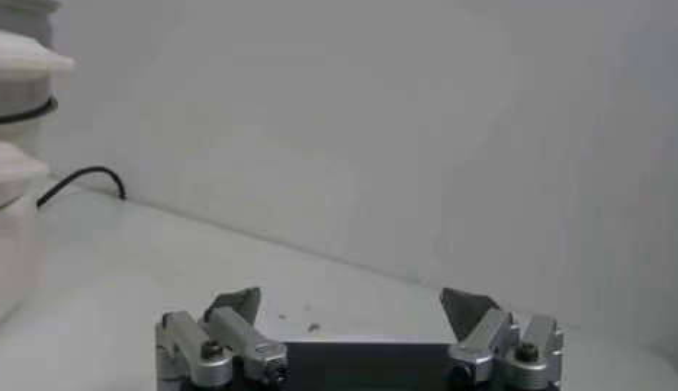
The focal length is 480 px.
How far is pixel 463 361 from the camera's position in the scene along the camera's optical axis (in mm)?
151

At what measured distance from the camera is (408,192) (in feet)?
1.71

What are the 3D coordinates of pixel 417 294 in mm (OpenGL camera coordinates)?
(84, -106, -516)

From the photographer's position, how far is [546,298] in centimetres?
51.5

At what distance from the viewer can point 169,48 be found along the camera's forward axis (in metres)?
0.55

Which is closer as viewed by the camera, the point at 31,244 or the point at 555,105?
the point at 31,244

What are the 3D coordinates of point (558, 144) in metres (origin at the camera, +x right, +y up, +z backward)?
(0.219, 0.051, -0.476)

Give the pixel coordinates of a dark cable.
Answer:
(93, 169)

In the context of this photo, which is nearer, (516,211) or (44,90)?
(44,90)

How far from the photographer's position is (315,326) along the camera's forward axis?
1.343 ft

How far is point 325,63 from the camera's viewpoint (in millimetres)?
512

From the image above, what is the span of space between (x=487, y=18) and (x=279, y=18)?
0.22 m

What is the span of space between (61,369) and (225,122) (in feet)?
1.08

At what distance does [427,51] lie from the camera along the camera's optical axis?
48.5 cm

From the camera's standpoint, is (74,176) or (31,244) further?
(74,176)

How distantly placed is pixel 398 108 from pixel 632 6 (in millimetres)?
233

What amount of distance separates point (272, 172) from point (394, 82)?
0.17 metres

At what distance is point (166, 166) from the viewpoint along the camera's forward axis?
1.921 ft
